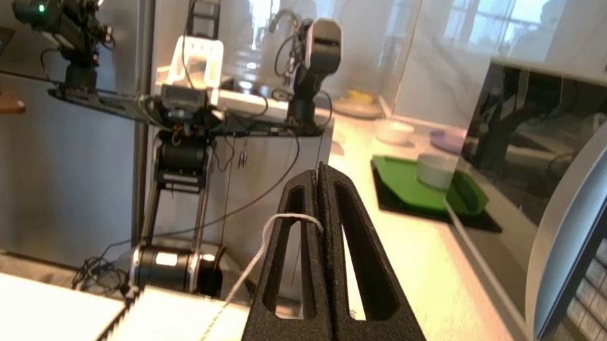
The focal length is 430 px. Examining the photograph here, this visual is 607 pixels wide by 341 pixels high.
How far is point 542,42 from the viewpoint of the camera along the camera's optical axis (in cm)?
132.1

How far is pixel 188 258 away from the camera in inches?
44.75

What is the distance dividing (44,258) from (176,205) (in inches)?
30.98

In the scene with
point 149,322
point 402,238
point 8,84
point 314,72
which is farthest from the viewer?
point 8,84

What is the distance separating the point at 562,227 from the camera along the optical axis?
0.38m

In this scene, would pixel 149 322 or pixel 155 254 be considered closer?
pixel 149 322

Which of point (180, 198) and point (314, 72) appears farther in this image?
point (180, 198)

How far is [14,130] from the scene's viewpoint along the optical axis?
4.929 feet

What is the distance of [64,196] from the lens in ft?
5.13

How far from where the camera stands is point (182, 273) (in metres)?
1.13

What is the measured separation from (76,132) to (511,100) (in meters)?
1.39

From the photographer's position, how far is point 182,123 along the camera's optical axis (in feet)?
3.71

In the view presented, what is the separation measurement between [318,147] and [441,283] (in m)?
0.88

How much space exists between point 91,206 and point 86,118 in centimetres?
33.1

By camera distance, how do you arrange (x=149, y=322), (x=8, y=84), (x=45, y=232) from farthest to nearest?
(x=45, y=232) → (x=8, y=84) → (x=149, y=322)

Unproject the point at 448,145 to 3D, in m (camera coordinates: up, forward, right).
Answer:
(0.068, 1.261, 0.411)

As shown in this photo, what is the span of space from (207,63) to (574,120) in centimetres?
101.3

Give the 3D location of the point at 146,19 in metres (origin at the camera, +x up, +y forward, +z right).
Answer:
(0.486, 1.405, -0.506)

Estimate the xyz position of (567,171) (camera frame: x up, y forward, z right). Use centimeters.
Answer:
(-0.2, 39.3, 23.3)

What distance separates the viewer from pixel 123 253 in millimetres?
1474

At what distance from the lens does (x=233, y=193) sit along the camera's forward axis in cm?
145.8

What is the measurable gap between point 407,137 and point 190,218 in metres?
0.69

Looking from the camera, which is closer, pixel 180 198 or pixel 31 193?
pixel 180 198
